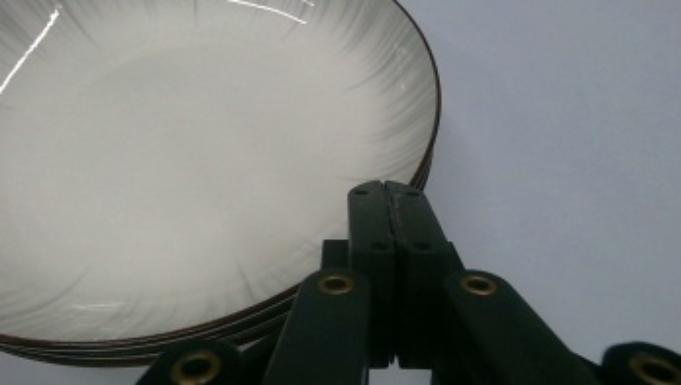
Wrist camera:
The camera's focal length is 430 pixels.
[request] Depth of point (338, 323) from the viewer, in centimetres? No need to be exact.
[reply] It's 6 centimetres away.
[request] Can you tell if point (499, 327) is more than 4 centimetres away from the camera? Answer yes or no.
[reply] Yes
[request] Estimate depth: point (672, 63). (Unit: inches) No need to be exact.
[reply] Looks like 9 inches.
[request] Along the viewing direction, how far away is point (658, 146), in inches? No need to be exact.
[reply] The camera is 8 inches from point (658, 146).
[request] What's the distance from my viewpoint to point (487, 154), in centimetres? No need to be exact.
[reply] Estimated at 19 centimetres.
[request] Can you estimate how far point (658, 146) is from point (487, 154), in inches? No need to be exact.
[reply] Roughly 3 inches in a straight line.
